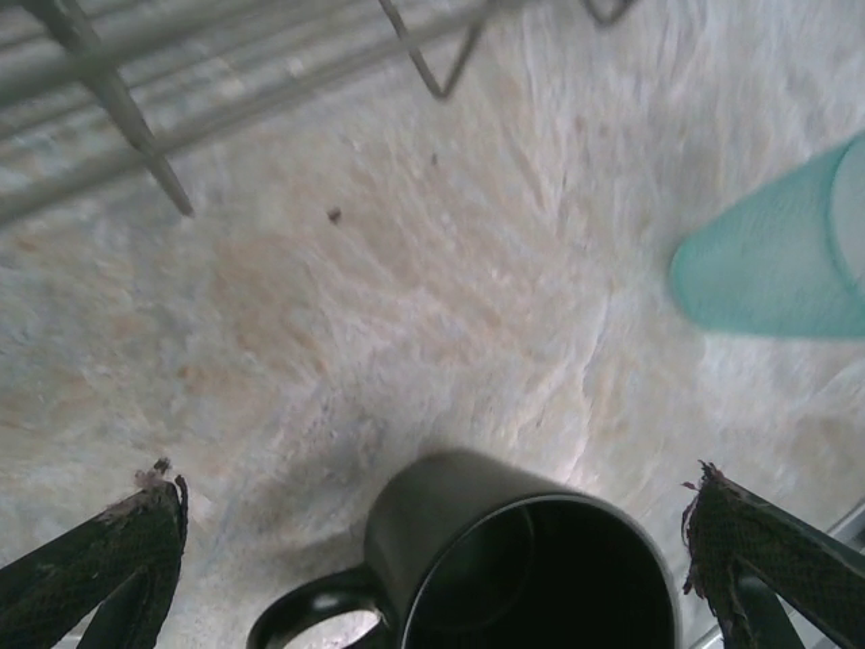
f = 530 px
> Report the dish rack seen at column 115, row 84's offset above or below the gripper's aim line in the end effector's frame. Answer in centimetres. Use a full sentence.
For the arm to point straight at the dish rack seen at column 115, row 84, its up/down shift in the gripper frame is 6.2 centimetres up.
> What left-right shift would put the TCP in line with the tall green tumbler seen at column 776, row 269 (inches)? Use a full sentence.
Compared with the fingertips, the tall green tumbler seen at column 776, row 269 sits off to the side by 5.1 inches right.
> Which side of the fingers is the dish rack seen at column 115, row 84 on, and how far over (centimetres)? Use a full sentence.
For the fingers to line up with the dish rack seen at column 115, row 84, the hand should shift 13.5 centimetres left.
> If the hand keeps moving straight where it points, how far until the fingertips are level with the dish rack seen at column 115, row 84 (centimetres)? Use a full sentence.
The remaining forward travel before the fingers are even with the dish rack seen at column 115, row 84 is 17.2 centimetres.
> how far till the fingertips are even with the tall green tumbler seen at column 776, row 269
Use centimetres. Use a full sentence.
The approach-axis offset between the TCP and the tall green tumbler seen at column 776, row 269 is 11.8 centimetres.
